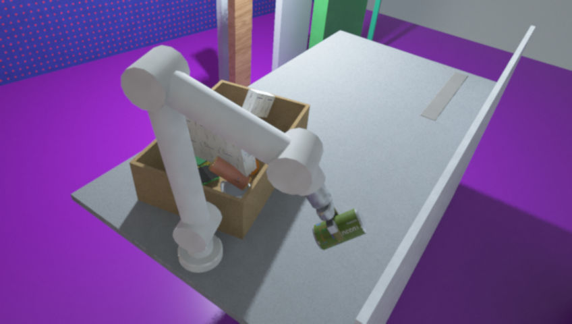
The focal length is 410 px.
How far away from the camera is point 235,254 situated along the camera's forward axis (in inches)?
49.19

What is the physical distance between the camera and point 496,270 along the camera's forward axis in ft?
7.797

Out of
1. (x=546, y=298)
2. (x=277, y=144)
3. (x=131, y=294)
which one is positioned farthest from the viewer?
(x=546, y=298)

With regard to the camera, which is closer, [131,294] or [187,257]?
[187,257]

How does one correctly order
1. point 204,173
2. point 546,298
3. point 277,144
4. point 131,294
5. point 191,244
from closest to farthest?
point 277,144 → point 191,244 → point 204,173 → point 131,294 → point 546,298

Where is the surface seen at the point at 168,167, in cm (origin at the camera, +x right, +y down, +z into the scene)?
(-28.2, 1.2, 97.5)

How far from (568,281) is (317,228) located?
2.147 m

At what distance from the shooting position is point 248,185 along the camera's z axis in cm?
134.5

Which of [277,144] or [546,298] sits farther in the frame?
[546,298]

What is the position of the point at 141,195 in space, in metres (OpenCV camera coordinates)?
(-0.488, 0.113, 1.365)

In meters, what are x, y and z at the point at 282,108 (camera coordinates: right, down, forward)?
(-0.015, -0.221, 1.666)

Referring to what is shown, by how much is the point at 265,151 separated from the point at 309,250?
1.782 ft

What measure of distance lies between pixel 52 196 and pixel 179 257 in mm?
1787

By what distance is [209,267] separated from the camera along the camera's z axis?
1.188 meters

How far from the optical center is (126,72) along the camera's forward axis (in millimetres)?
810

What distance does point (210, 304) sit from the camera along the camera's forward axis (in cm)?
207.8

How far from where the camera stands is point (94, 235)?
7.705 ft

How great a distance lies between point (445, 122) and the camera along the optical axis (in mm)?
1908

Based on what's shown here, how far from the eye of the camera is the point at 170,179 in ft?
3.300

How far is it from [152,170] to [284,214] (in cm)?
45.6

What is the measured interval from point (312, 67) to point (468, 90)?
2.766ft

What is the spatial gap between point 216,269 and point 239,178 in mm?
288
